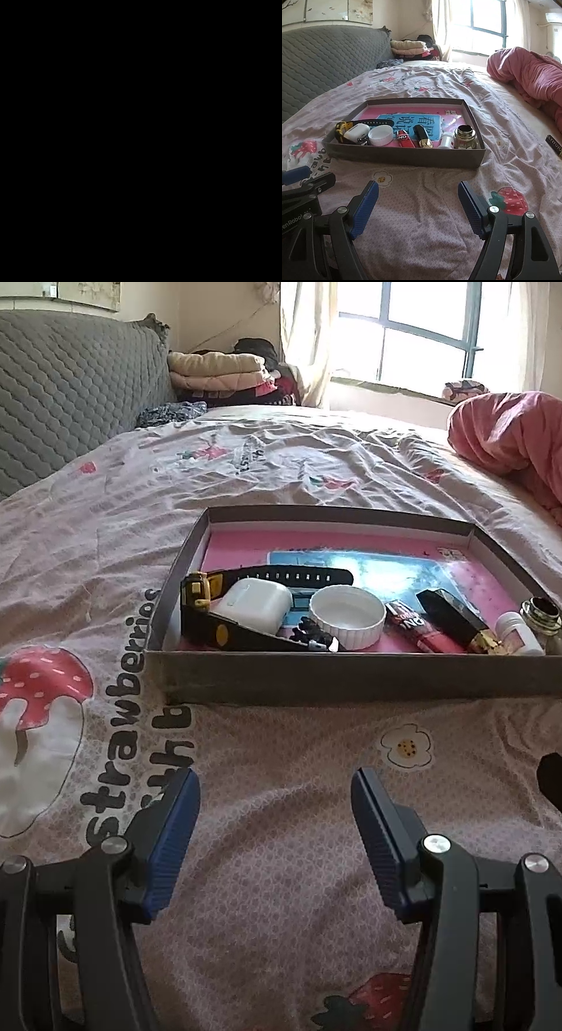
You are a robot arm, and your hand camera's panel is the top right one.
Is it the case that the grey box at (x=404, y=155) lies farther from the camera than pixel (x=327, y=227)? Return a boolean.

True

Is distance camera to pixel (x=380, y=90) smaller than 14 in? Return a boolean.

False

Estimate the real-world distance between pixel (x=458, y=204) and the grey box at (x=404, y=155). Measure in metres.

About 0.106 m

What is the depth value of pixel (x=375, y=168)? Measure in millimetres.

About 215 mm

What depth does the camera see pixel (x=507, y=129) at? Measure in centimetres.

About 29.2 cm

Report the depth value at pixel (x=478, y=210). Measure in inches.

About 2.8 in

